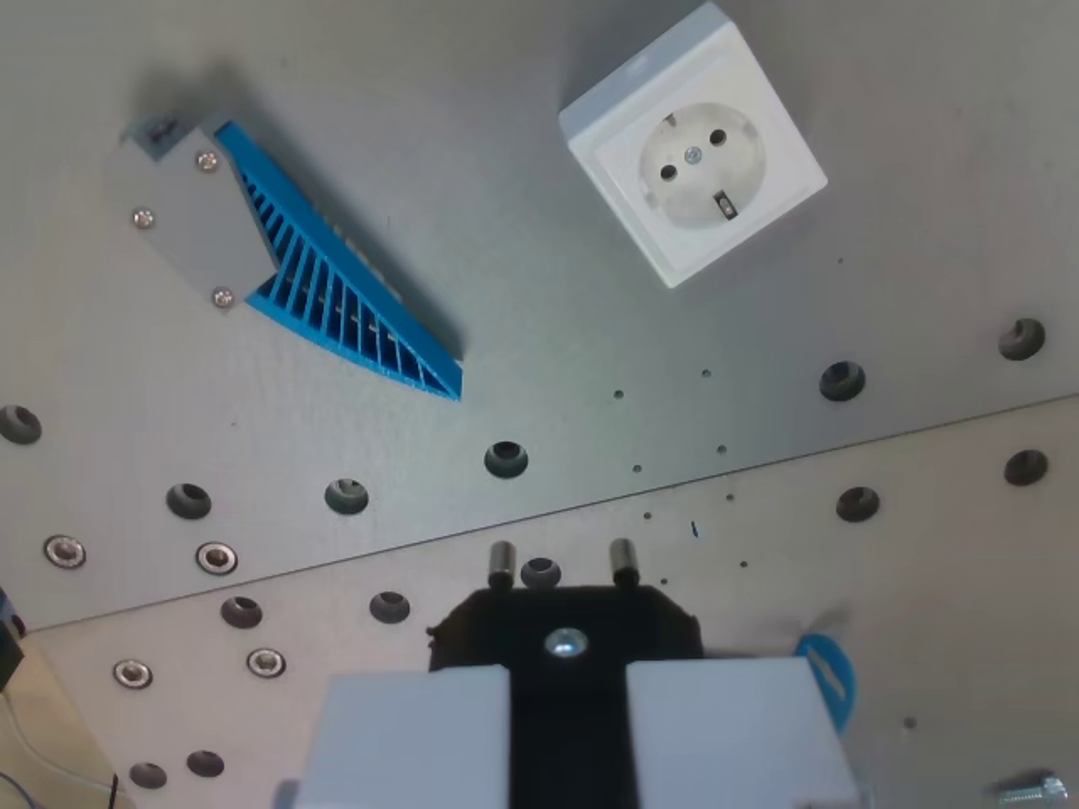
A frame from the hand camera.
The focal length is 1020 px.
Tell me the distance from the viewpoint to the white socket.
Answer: Roughly 0.333 m
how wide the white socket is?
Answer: Roughly 0.060 m
